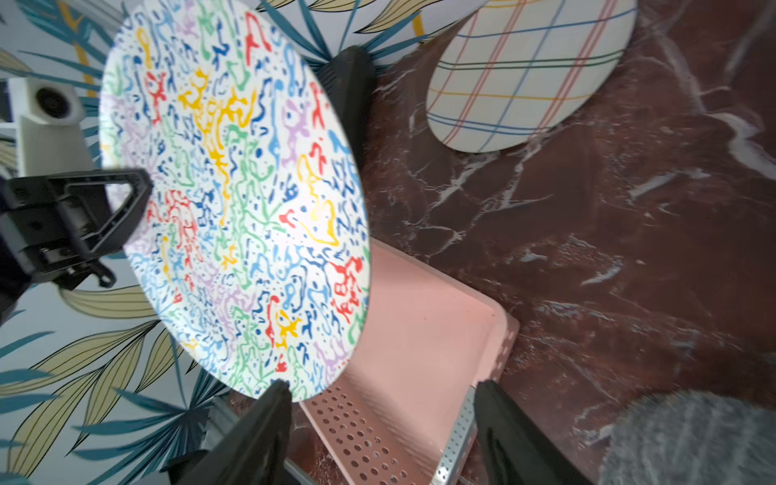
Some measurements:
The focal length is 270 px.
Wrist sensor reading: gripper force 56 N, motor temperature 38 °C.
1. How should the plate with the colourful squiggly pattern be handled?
Hold it firmly by the rim and set it down gently so it doesn't drop or chip.
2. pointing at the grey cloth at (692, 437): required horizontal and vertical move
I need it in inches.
Shift it 6.8 inches to the right and 2.9 inches down.
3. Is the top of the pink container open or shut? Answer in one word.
Open
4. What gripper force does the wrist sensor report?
56 N
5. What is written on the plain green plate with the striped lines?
That plate isn't green; it is pale cream with red and blue crossing lines, and no writing can be seen on it.
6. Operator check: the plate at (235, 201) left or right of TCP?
Confirmed: left.
